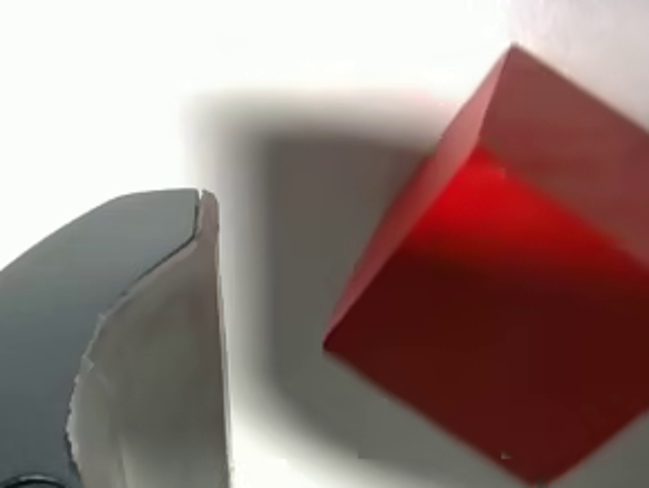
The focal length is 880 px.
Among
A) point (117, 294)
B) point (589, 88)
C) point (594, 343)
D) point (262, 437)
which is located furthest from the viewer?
point (262, 437)

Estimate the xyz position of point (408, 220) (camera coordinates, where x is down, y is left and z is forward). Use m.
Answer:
(-0.003, -0.012, 0.130)

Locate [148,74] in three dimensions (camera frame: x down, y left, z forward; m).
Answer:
(-0.033, 0.034, 0.167)

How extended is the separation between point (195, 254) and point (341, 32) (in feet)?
0.220

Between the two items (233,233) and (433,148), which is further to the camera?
(233,233)

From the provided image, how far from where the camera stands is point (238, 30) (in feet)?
0.520

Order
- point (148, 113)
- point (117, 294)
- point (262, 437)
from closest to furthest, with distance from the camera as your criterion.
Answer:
point (117, 294), point (148, 113), point (262, 437)

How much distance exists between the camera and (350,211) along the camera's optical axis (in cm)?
17.0

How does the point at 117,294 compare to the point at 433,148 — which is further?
the point at 433,148

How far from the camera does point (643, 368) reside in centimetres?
11.9

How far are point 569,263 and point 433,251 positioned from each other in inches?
0.67

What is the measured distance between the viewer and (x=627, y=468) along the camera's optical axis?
7.12 inches

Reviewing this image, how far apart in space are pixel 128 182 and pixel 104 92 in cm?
1.9

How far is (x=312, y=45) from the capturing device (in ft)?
0.512

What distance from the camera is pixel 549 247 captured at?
0.377 feet

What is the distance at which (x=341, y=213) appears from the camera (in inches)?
6.74

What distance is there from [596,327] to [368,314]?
3.0 centimetres

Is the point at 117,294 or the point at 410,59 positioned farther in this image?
the point at 410,59

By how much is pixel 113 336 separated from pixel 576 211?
0.196ft

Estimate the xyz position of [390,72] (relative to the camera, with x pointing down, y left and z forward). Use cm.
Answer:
(-2.9, -1.1, 15.5)

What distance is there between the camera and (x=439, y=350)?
0.417 ft

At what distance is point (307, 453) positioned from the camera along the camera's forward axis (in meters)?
0.205
